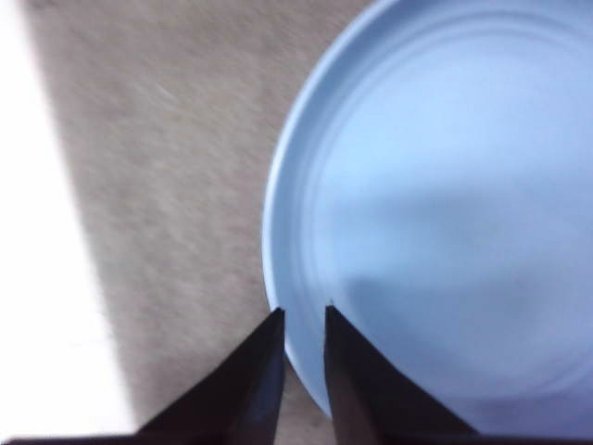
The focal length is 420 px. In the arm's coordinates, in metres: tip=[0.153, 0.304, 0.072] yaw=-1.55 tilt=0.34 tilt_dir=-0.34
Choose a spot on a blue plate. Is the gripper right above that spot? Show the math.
Blue plate: at (429, 209)
Where the gripper would land: (295, 297)
Error right in the image: about 0.056 m
Error up in the image: about 0.033 m
Image right, in the arm's axes = (cos(yaw), sin(yaw)) = (cos(-1.55), sin(-1.55)) = (0.021, -1.000)
Image up, in the arm's axes = (-sin(yaw), cos(yaw)) = (1.000, 0.021)
Move = error right * image right + error up * image up = 0.056 * (0.021, -1.000) + 0.033 * (1.000, 0.021) = (0.034, -0.055) m
Goal = tip + move = (0.153, 0.304) + (0.034, -0.055) = (0.187, 0.249) m
Length of the move = sqrt(0.034^2 + (-0.055)^2) = 0.065 m
Lined up (within 0.02 m)? 0.065 >= 0.02, so no
